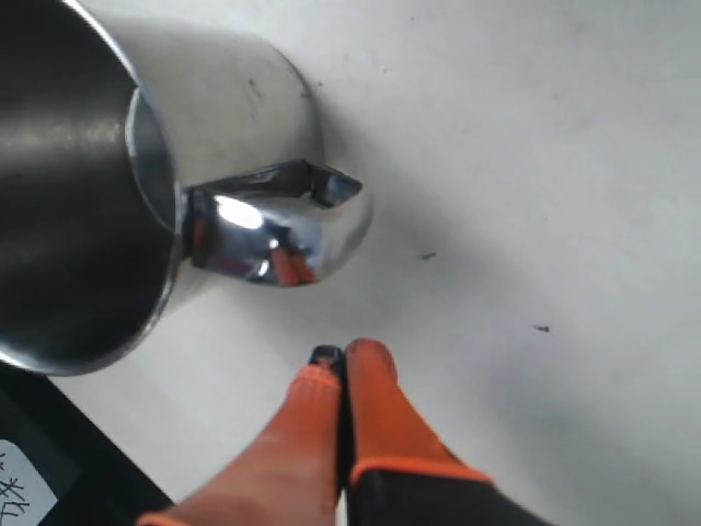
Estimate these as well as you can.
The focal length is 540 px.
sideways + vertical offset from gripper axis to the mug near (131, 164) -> 7.5 centimeters to the left / 3.0 centimeters up
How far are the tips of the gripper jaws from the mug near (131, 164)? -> 11.9 centimeters
